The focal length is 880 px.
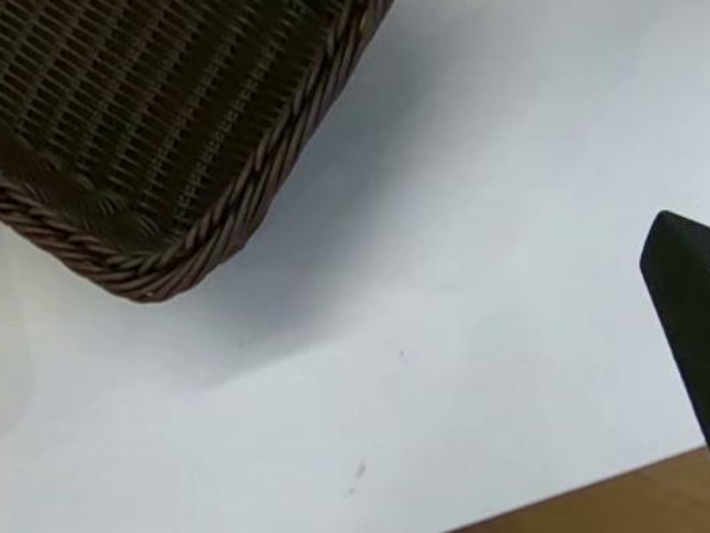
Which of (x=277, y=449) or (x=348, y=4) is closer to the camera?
(x=348, y=4)

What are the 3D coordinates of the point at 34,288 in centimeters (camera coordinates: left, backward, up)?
(15.6, -40.7, -1.0)

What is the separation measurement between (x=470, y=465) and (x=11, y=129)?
26.7 cm

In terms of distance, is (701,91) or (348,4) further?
(701,91)

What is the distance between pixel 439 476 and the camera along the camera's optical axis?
1.219 ft

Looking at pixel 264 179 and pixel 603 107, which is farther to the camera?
pixel 603 107

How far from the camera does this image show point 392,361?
0.38 meters

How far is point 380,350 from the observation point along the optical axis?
0.39m

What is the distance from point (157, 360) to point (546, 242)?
17.9 centimetres

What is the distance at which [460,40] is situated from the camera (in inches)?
16.02

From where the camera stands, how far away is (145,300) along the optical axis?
0.31 m

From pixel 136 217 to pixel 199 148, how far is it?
0.144 ft

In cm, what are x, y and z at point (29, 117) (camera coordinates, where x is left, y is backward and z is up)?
(16.2, -41.6, 7.4)

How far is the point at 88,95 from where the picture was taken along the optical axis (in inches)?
16.25

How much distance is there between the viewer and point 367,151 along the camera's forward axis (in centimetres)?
40.2

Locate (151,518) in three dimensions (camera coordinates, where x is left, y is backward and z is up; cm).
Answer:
(9.2, -38.1, -11.3)

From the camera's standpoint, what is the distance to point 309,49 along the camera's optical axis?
410 millimetres

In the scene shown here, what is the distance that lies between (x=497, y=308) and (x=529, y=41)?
0.394ft

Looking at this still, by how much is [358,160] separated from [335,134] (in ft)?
0.05

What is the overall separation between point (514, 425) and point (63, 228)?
0.653 feet

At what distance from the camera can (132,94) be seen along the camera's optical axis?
0.41 metres
